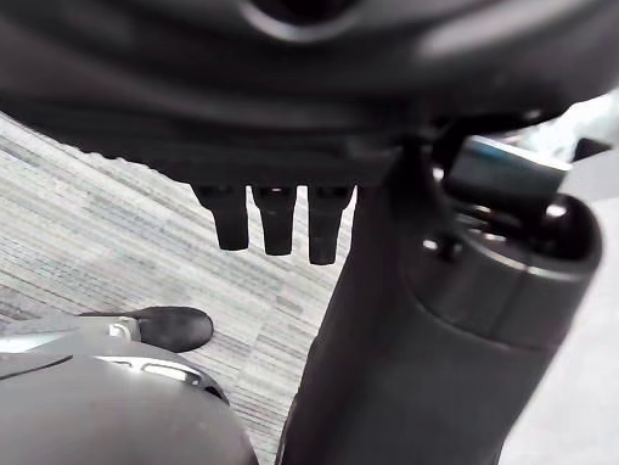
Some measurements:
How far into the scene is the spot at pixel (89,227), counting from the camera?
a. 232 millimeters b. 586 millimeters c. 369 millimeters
b
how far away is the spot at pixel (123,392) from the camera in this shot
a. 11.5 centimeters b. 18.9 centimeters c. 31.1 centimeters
a
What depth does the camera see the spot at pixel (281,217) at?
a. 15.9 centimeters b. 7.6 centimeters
a
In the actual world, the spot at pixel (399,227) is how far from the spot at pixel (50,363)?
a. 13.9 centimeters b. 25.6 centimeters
a
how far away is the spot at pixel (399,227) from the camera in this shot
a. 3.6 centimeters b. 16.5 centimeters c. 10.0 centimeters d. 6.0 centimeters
d
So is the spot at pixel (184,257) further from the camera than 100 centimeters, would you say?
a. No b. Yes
a
